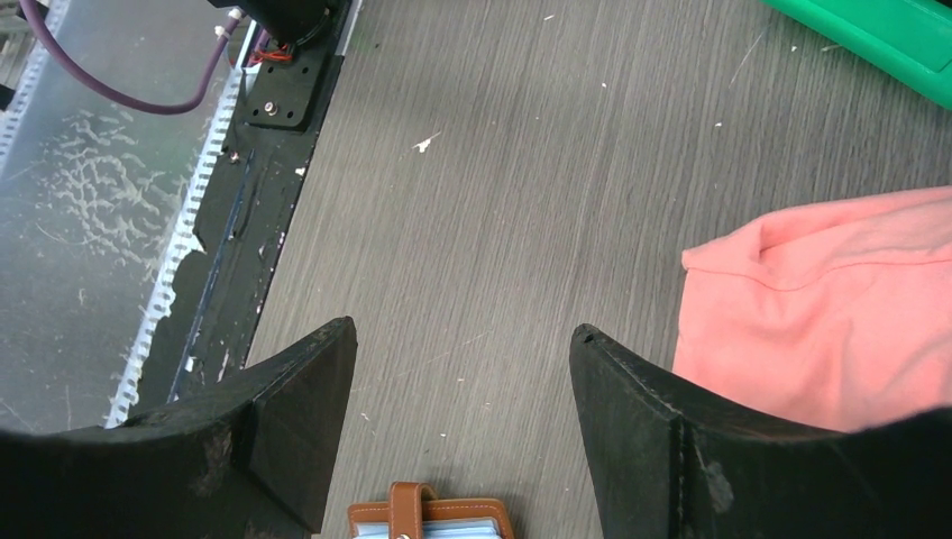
To be level with the green tray located at 894,30, the gripper must still advance 5.7 in.
Compared with the fingertips, the pink cloth located at 814,339 sits off to the side by 5.9 in to the right.
Lining my fingers up with the wallet located at 414,515 takes a sideways move of 1.1 in to the left.
For the fingertips to be even with the pink cloth located at 814,339, the arm must advance 1.1 in.
Lining my fingers up with the green tray located at 894,30 takes a sideways move of 7.8 in to the right.
